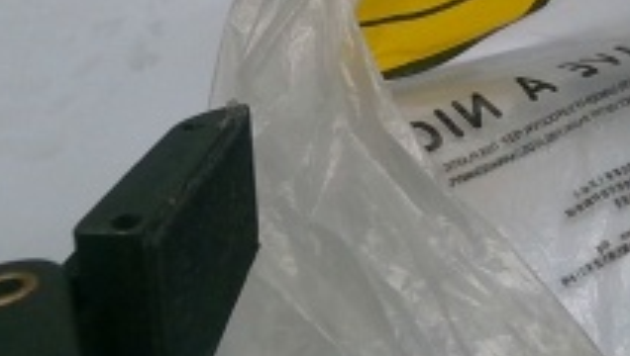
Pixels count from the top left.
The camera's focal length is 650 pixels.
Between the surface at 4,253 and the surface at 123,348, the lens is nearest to the surface at 123,348.
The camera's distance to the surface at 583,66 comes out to 9.9 inches.
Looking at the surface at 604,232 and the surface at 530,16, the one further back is the surface at 530,16.
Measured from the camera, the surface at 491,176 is 9.0 inches away.
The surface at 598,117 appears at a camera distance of 9.4 inches.
